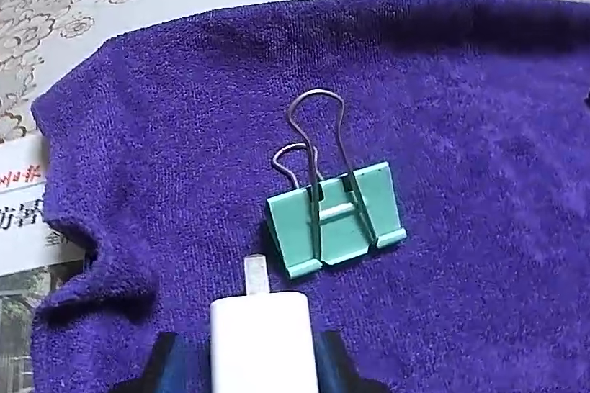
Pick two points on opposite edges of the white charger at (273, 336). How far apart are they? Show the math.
Real span ≈ 2.4 cm
Edge pixels: (211, 342), (311, 334)
Span in the image = √((311 - 211)² + (342 - 334)²) = 100 px
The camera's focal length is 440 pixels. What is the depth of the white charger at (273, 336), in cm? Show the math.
Depth = focal length × real span / span in the image = 440 × 2.4 / 100 = 10.6 cm
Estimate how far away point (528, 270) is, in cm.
13.1
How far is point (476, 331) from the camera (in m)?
0.12
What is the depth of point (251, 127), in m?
0.17
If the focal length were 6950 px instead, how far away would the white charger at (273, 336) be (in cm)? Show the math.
Depth = focal length × real span / span in the image = 6950 × 2.4 / 100 = 166.8 cm
